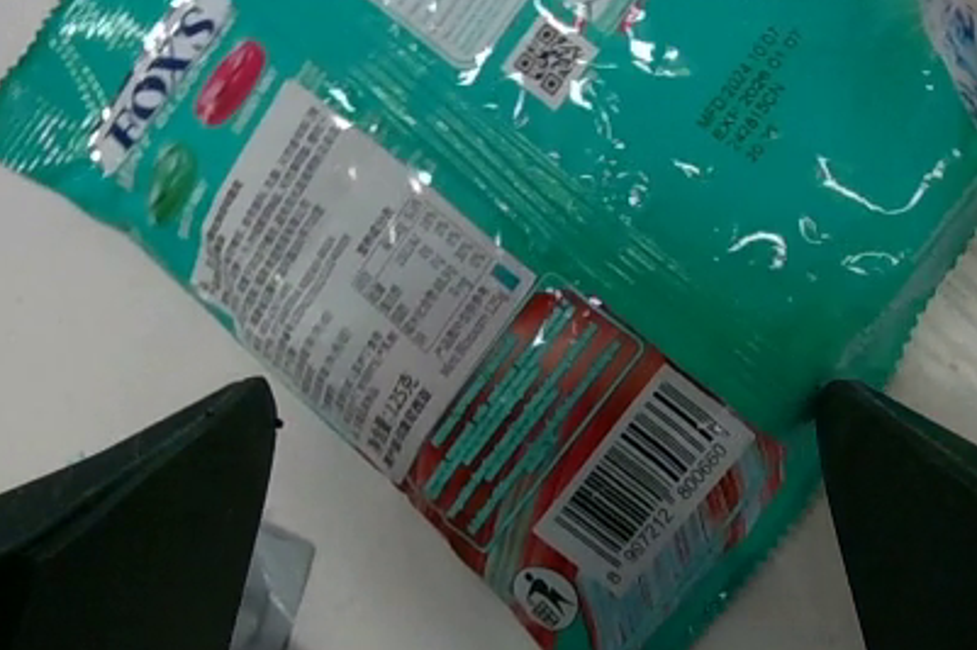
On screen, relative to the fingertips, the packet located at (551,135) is higher.
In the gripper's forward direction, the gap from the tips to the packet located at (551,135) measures 3.6 centimetres.
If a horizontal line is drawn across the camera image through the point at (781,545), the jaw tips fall above it.
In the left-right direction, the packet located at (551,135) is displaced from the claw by 0.1 centimetres to the right.
